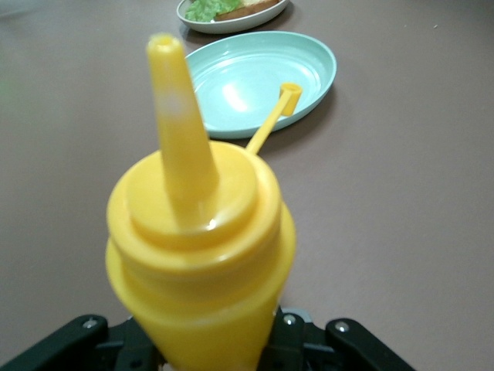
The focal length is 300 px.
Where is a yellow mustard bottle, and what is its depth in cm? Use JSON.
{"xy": [199, 255], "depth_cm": 6.8}
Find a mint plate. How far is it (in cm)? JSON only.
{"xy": [258, 81], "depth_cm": 35.6}
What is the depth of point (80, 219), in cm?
27.2
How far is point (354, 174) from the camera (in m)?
0.252
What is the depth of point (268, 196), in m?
0.077
